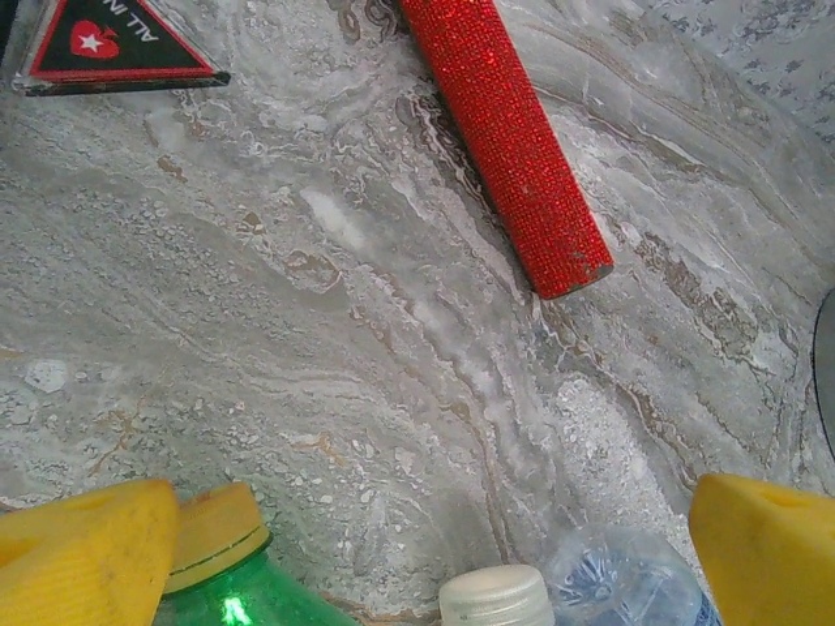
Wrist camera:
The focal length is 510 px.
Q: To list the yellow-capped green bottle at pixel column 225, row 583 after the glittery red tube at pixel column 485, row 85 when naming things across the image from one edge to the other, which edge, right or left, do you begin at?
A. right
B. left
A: A
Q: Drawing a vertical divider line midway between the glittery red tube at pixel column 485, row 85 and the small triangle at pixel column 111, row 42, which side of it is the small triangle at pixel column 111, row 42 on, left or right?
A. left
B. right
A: A
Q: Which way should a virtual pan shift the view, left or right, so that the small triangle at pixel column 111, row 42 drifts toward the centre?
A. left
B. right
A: A
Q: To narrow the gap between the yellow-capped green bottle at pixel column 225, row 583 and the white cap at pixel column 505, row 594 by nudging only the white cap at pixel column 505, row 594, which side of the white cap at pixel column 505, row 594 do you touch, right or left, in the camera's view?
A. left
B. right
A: B
